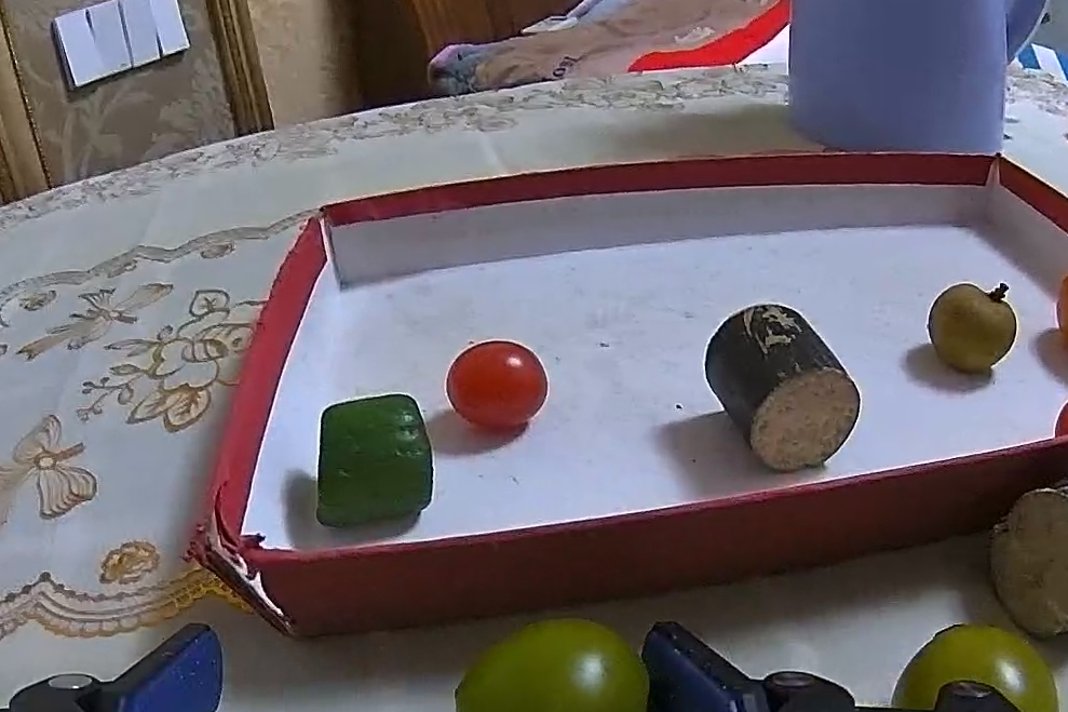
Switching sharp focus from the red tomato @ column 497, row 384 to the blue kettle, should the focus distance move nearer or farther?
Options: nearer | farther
farther
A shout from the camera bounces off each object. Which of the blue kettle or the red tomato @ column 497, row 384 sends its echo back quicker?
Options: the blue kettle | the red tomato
the red tomato
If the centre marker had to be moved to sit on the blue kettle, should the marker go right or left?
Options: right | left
right
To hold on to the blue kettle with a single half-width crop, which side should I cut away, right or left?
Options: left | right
left
